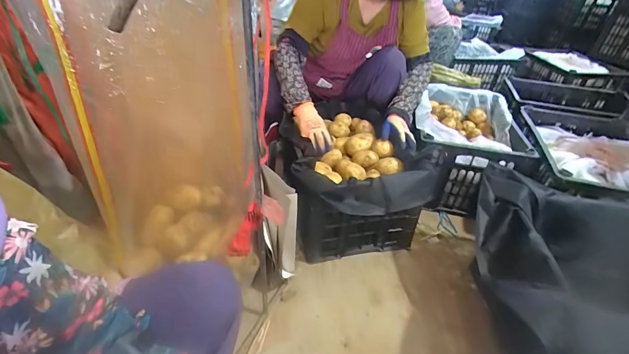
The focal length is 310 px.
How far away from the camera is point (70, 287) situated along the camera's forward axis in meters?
0.25

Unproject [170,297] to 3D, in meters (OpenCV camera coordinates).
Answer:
(-0.168, 0.140, 0.361)

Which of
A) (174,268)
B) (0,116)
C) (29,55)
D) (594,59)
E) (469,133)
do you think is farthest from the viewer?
(594,59)

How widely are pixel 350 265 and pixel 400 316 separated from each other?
185mm

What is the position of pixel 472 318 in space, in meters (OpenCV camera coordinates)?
(0.392, 0.352, 0.767)

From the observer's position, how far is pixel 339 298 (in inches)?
31.60

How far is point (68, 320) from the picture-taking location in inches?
9.50

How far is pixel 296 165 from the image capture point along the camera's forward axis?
753 mm

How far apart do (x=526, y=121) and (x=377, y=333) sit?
90.9 centimetres

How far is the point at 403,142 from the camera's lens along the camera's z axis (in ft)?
2.94

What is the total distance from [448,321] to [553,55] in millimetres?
1809

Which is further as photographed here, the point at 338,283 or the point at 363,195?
the point at 338,283

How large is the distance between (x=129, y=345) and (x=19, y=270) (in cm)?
10.8

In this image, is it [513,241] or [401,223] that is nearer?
[513,241]

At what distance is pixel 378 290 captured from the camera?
824 mm

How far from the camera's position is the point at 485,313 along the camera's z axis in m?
0.77

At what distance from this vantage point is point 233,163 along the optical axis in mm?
816

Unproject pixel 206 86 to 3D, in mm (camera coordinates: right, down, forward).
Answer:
(-216, -181, 620)

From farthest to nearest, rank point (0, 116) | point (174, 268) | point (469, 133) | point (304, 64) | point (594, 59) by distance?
1. point (594, 59)
2. point (469, 133)
3. point (304, 64)
4. point (0, 116)
5. point (174, 268)

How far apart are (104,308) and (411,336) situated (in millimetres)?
672

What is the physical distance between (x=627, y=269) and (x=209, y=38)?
114.1 centimetres

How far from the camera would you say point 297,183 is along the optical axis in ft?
2.46

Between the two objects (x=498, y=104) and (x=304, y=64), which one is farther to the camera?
(x=498, y=104)
